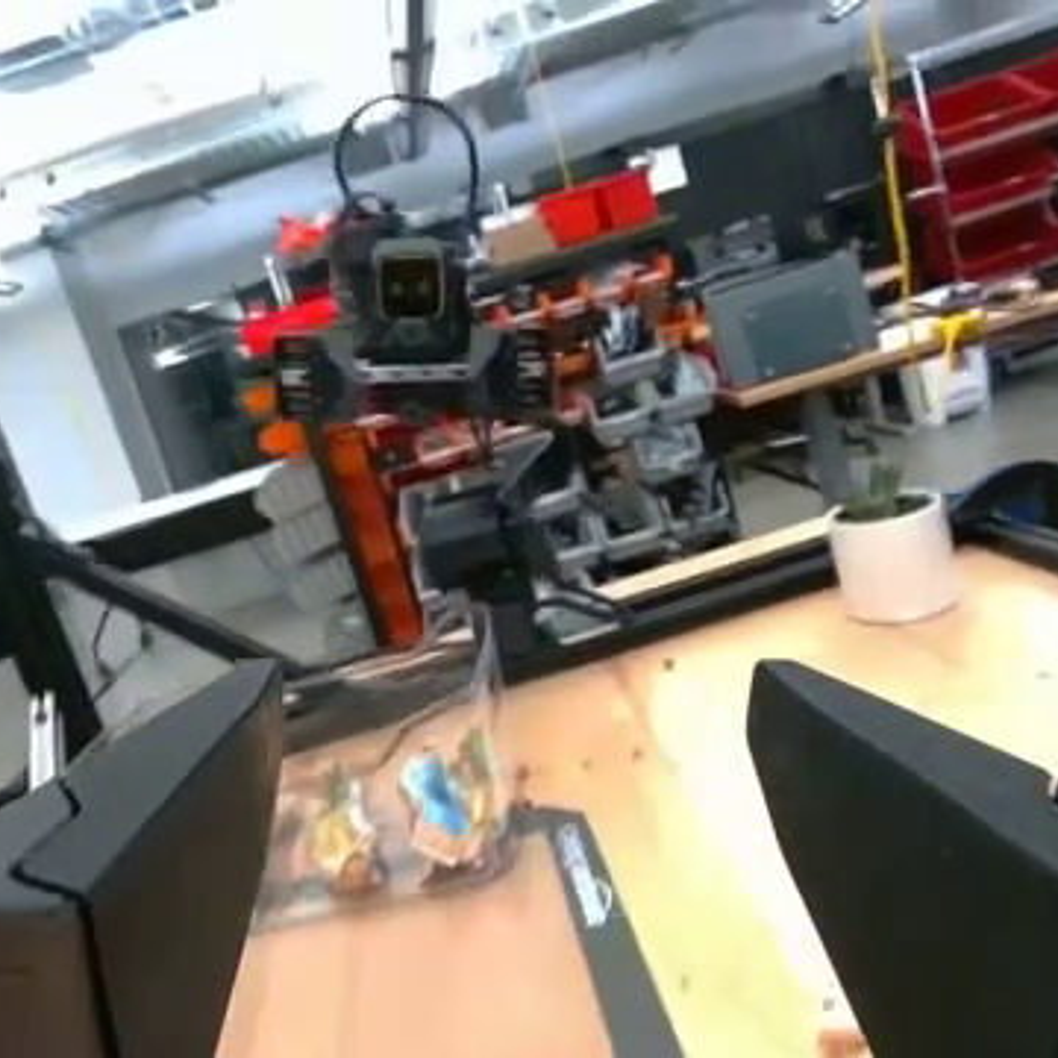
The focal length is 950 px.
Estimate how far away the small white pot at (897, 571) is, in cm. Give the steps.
Real size ≈ 7.2 cm
Opposite edges: (887, 520), (907, 621)
Size in pixels = sqrt((907 - 887)^2 + (621 - 520)^2) = 103 px
Depth = focal length * real size / size in pixels = 950 * 7.2 / 103 = 66.4 cm
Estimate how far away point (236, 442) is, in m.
4.948
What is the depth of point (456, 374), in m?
0.611
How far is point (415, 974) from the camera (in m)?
0.445
